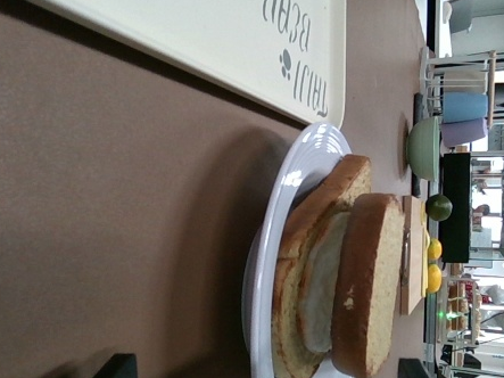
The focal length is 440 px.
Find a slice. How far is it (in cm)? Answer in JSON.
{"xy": [369, 270], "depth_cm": 22.0}
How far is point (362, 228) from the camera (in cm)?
23.1
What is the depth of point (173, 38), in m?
0.18
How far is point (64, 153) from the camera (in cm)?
13.5
